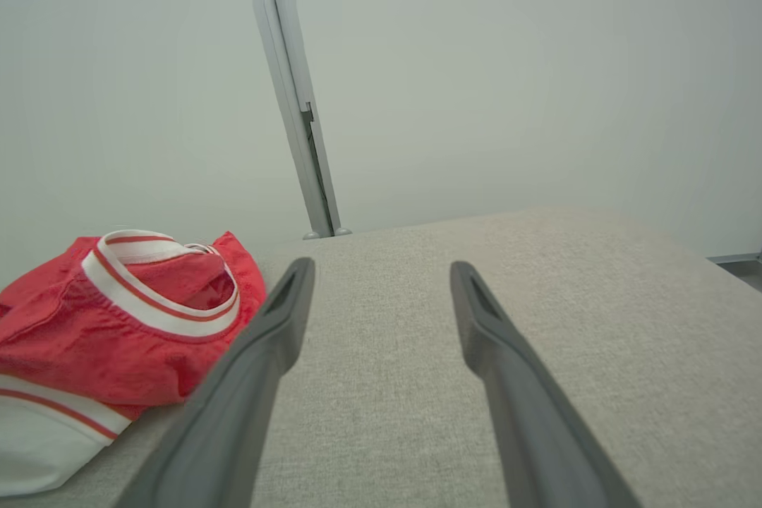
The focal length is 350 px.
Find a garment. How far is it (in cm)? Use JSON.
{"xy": [122, 318], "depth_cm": 18.3}
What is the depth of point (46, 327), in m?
0.17
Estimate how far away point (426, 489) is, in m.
0.17
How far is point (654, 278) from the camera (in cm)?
29.1
